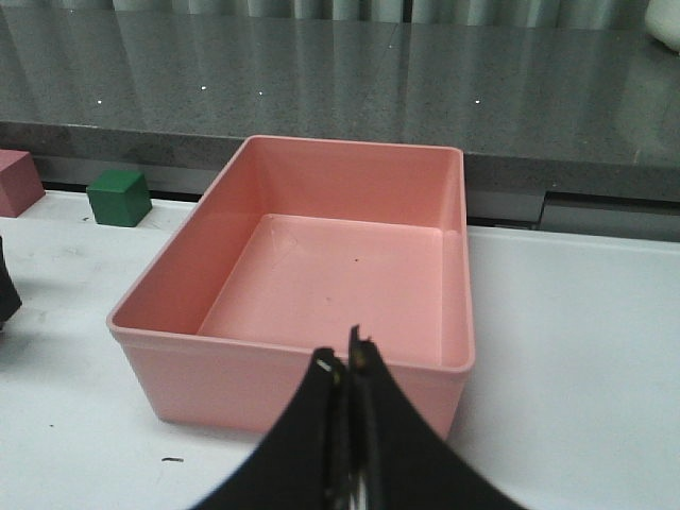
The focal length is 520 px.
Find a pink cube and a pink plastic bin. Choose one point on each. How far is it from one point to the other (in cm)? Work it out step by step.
Pink cube: at (22, 190), depth: about 65.0 cm
Pink plastic bin: at (317, 238), depth: about 59.7 cm
Offset across the image: about 36.9 cm
Depth offset = 65.0 - 59.7 = 5.3 cm
Total distance = sqrt(offset across the image^2 + depth offset^2) = sqrt(36.9^2 + 5.3^2) = 37.3 cm
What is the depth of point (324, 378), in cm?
9.6
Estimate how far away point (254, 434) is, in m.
0.39
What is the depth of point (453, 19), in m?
1.10
